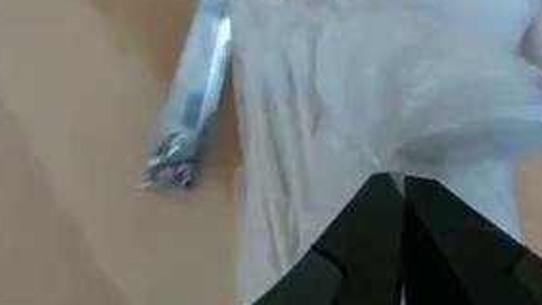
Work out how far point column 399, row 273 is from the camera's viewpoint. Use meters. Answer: It's roughly 0.071 meters from the lens.
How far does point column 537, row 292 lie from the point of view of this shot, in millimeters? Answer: The depth is 64 millimeters.
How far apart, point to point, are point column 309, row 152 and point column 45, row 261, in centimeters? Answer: ~10.1 centimeters
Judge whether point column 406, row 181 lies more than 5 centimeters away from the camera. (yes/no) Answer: Yes
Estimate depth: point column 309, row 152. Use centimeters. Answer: Point column 309, row 152 sits about 14.8 centimeters away.
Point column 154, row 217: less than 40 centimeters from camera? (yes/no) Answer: Yes
